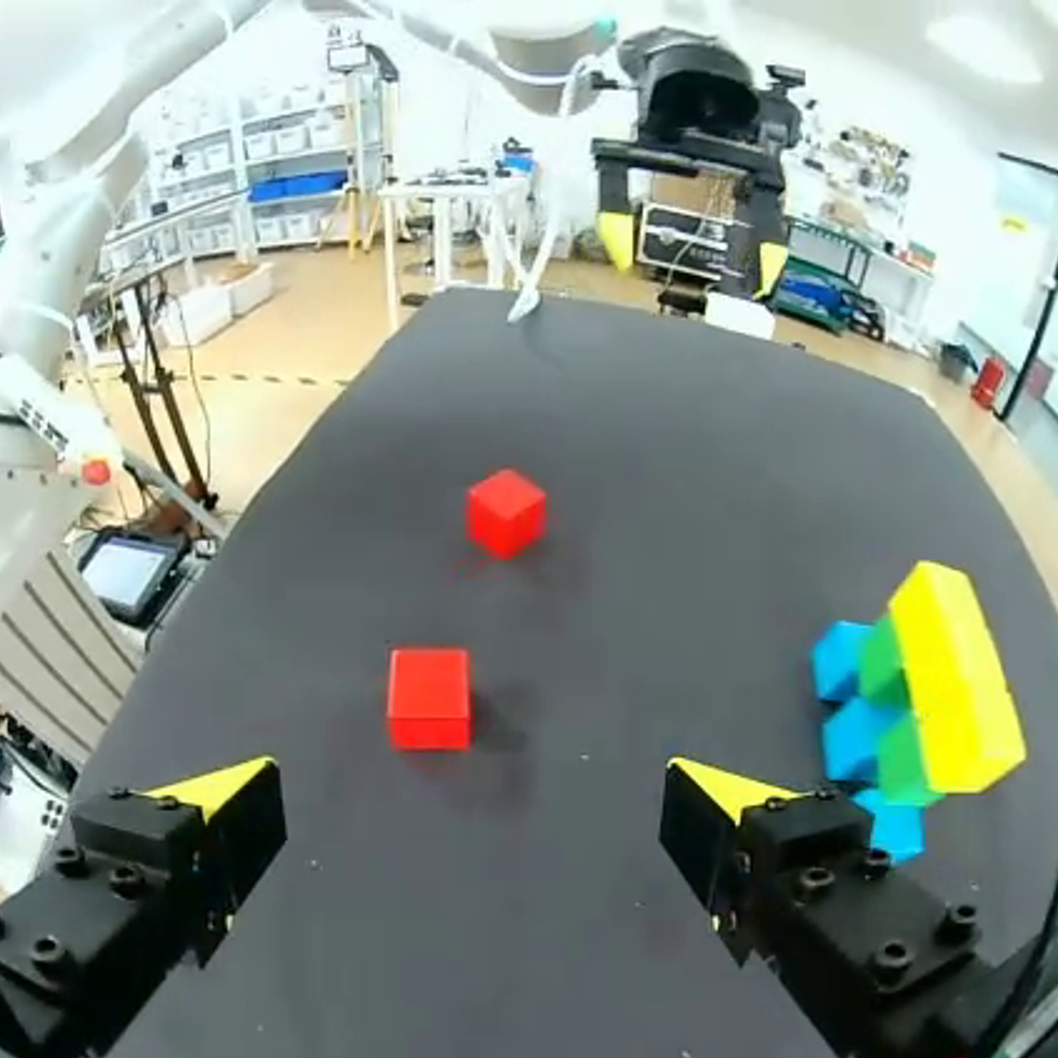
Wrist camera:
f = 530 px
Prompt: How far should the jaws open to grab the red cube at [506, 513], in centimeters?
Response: Around 4.0 centimetres, I'd say.

